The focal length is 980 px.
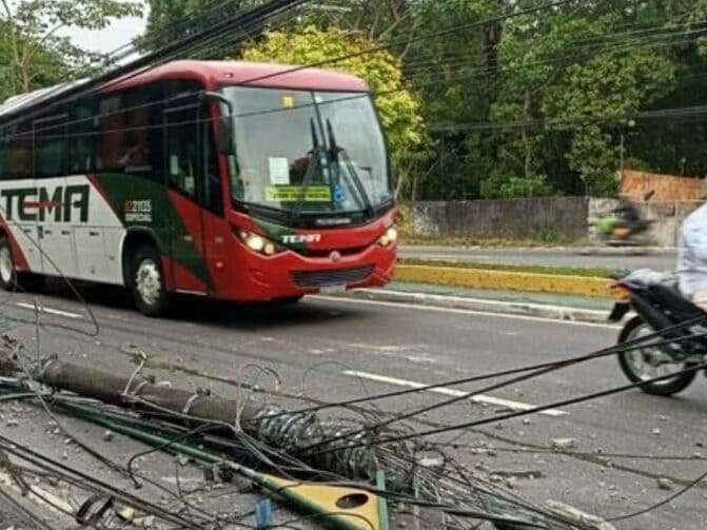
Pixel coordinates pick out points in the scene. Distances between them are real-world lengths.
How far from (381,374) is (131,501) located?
3753 millimetres

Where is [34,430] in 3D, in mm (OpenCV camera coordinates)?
(-2169, 1125, 6518)

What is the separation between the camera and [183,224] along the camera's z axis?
11.6 metres

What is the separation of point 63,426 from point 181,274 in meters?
5.40

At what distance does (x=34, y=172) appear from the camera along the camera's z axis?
14975 millimetres

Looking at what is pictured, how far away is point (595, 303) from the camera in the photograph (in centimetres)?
1300

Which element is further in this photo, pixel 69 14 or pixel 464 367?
pixel 69 14

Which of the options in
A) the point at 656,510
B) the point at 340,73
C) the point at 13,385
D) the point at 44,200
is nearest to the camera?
the point at 656,510

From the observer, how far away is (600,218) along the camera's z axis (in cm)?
2931

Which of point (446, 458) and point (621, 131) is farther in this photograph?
point (621, 131)

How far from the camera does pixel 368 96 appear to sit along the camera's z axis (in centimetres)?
1206

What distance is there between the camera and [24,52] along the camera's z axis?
87.8 feet

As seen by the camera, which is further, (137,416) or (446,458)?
(137,416)

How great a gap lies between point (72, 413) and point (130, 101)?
651cm

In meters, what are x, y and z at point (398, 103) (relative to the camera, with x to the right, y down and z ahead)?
(1.11, -4.01, 24.56)

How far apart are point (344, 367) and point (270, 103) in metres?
3.82

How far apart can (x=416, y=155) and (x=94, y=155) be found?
20.8 metres

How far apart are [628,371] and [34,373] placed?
14.9 ft

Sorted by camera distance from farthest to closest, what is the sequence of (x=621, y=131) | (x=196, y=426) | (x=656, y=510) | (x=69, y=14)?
(x=621, y=131) → (x=69, y=14) → (x=196, y=426) → (x=656, y=510)

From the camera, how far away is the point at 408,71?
32.1 meters

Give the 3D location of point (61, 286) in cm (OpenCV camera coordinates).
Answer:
(-501, 36, 1652)

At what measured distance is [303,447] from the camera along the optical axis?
5218 millimetres

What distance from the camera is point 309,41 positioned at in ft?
78.3
